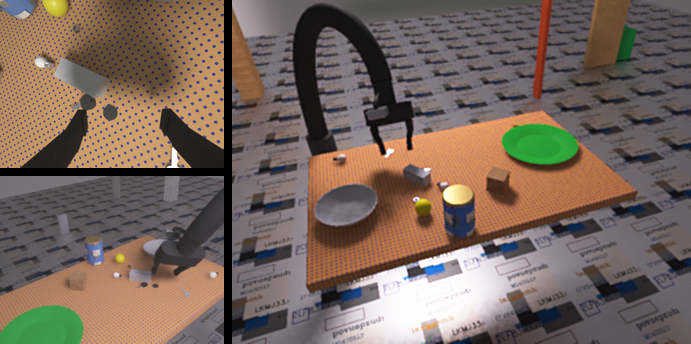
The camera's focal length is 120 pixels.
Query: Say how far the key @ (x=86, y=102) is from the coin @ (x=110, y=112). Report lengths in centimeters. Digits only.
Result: 4
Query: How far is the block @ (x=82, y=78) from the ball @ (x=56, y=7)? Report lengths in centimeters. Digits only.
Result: 13
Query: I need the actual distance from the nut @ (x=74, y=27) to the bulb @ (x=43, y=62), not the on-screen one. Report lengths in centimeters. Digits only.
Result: 9
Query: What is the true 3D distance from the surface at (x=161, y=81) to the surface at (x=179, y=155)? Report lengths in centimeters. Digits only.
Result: 10
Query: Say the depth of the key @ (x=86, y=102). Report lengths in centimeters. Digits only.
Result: 19
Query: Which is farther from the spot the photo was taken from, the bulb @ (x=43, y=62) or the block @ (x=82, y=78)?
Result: bulb
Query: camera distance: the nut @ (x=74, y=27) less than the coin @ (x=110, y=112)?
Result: no
